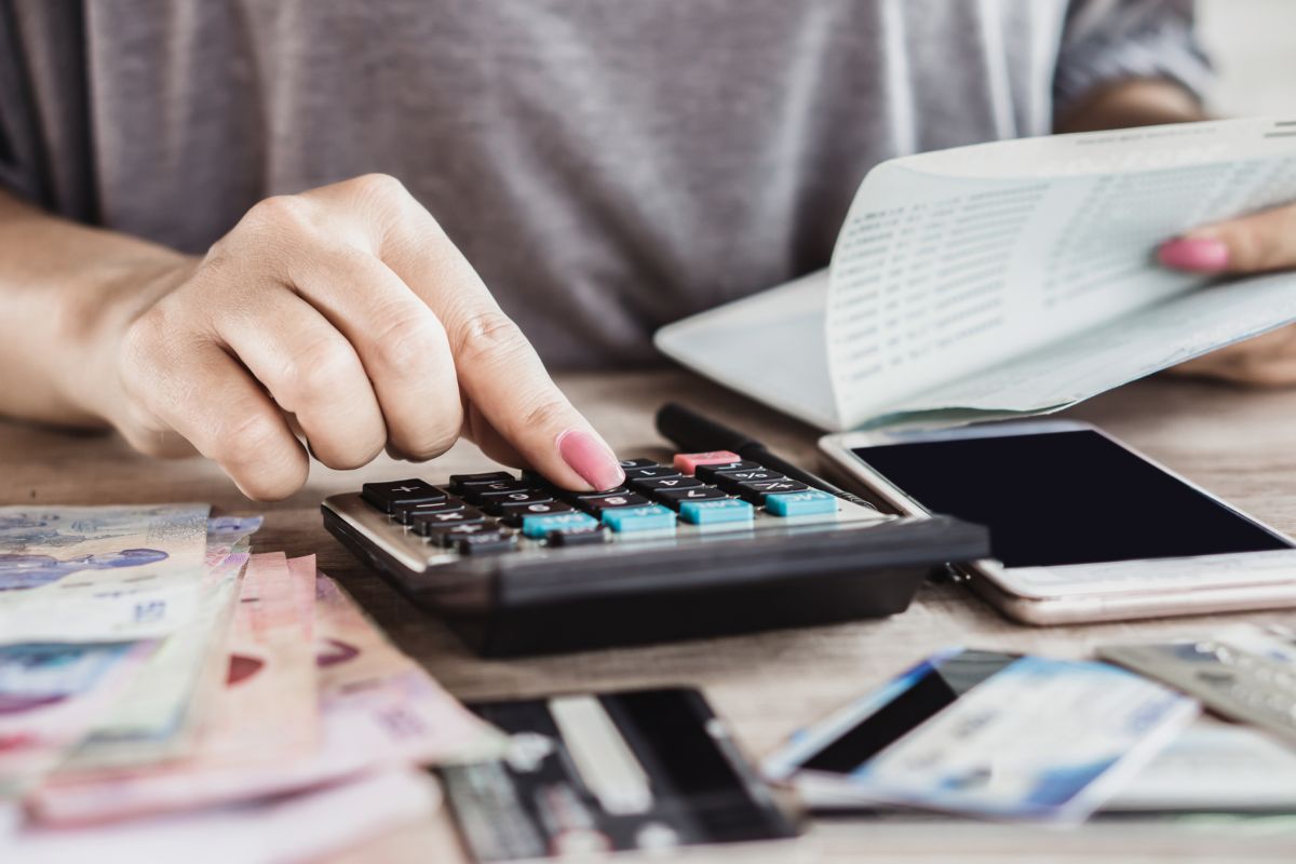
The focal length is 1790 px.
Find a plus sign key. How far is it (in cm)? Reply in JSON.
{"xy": [400, 494], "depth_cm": 45.4}
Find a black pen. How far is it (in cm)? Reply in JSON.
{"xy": [734, 443], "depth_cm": 53.3}
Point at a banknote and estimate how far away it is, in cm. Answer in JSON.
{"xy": [346, 712], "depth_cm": 34.9}
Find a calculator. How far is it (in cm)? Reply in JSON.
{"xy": [639, 551], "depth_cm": 38.4}
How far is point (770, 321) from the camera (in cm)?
68.0
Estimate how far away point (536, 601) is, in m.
0.369
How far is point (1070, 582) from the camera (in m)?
0.420
